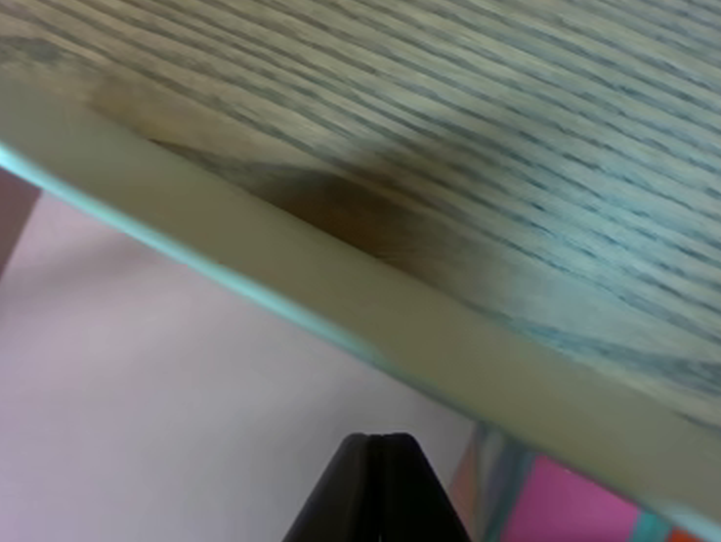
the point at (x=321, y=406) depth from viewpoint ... 5.8 in
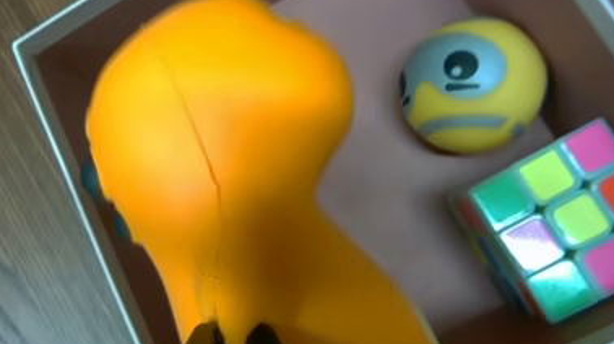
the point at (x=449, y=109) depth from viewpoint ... 8.7 in
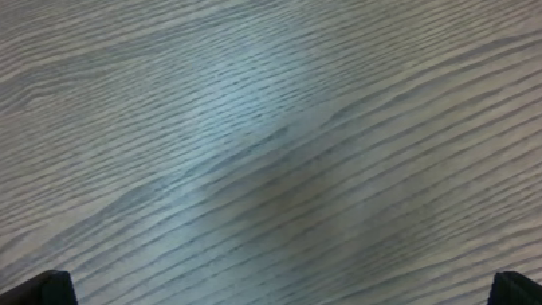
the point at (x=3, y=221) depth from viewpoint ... 11.6 in
